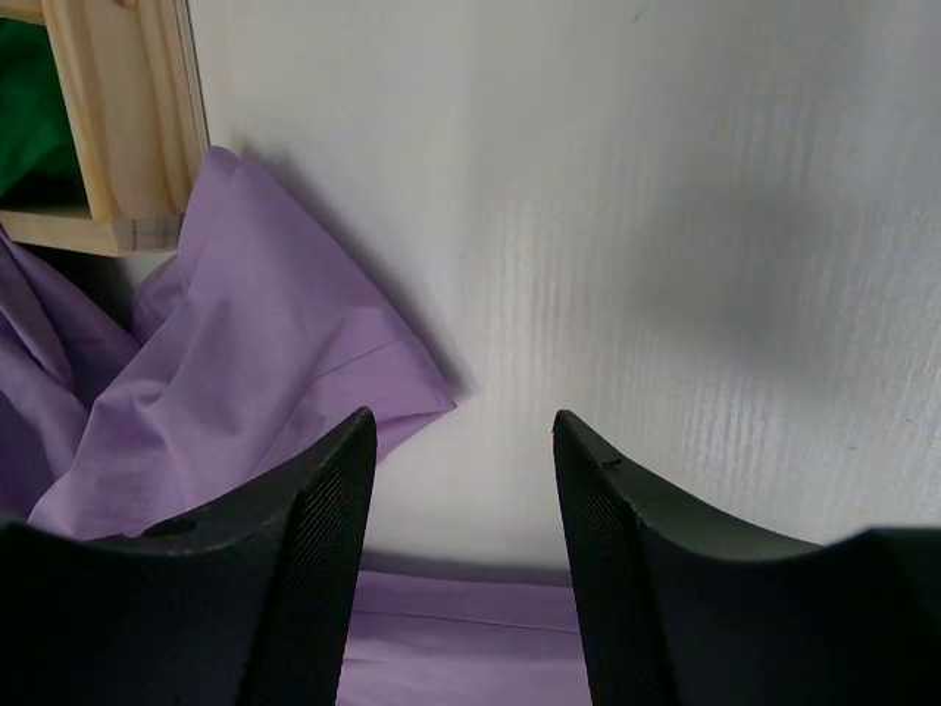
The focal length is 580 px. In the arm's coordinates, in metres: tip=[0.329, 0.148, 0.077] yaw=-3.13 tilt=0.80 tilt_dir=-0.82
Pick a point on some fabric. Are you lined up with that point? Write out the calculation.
Fabric: pixel (269, 339)
Going straight down, the gripper lands at: (568, 359)
Error right in the picture ~ -0.112 m
Error up in the picture ~ -0.003 m
Picture right, in the arm's axes = (cos(yaw), sin(yaw)) = (cos(-3.13), sin(-3.13)) = (-1.000, -0.012)
Picture up, in the arm's axes = (-sin(yaw), cos(yaw)) = (0.012, -1.000)
Move = error right * picture right + error up * picture up = -0.112 * (-1.000, -0.012) + (-0.003) * (0.012, -1.000) = (0.112, 0.004) m
Target = tip + move = (0.329, 0.148) + (0.112, 0.004) = (0.441, 0.152) m
Distance to move = sqrt(0.112**2 + 0.004**2) = 0.112 m
Lined up (within 0.02 m)? 0.112 >= 0.02, so no
